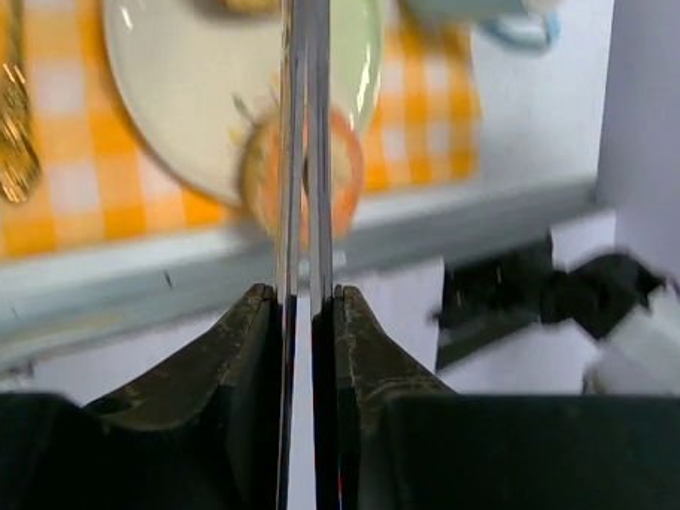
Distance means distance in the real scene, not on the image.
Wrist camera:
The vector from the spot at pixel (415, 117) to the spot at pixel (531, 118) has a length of 20.2 cm.
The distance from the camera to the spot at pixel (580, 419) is 3.4 cm.
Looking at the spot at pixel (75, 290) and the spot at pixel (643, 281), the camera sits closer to the spot at pixel (75, 290).
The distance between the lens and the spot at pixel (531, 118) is 61.7 cm.
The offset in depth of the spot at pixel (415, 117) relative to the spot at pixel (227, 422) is 40.5 cm.
